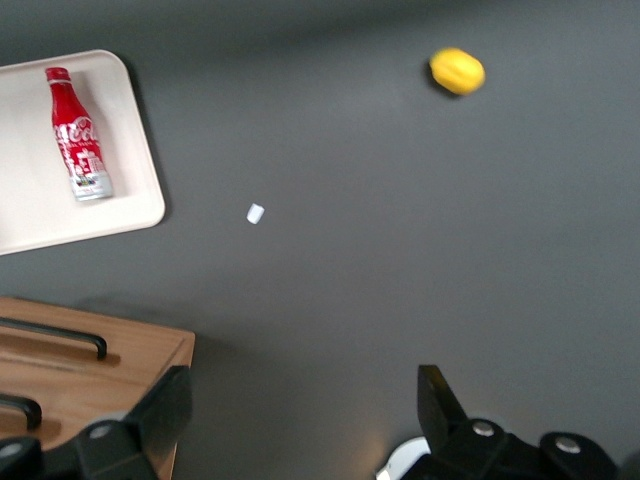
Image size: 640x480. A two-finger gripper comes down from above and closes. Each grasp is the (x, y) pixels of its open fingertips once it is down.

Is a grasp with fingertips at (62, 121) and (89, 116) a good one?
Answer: No

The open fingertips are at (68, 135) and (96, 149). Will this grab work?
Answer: No

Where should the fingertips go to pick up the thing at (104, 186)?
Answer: [[47, 125], [104, 113]]

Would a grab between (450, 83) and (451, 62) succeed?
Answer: No

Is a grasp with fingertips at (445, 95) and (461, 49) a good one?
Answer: Yes

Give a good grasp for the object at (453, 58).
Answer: [[442, 95], [466, 50]]

